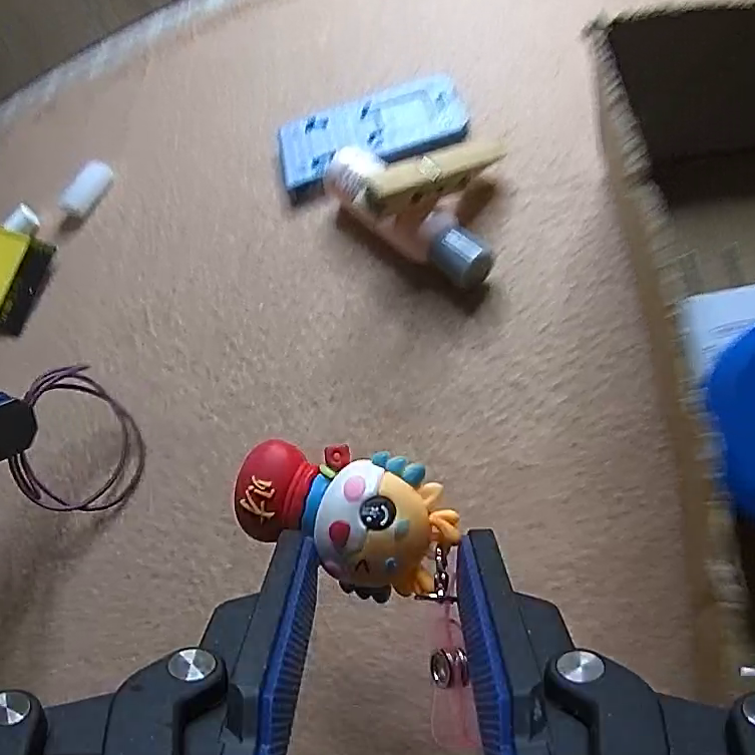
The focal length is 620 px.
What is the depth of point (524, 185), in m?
0.217
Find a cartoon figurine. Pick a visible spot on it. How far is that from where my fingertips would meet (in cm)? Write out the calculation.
Where the fingertips would meet: at (390, 561), depth ~ 12.9 cm
Cartoon figurine: at (372, 518), depth ~ 12.2 cm
Forward = object depth - fingertip depth = 12.2 - 12.9 = -0.7 cm
Right of the fingertips ~ -0.4 cm
Down from the fingertips ~ -1.1 cm
Straight-line distance = sqrt(forward**2 + right**2 + down**2) = sqrt((-0.7)**2 + (-0.4)**2 + (-1.1)**2) = 1.4 cm
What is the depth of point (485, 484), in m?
0.183
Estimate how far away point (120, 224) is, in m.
0.282
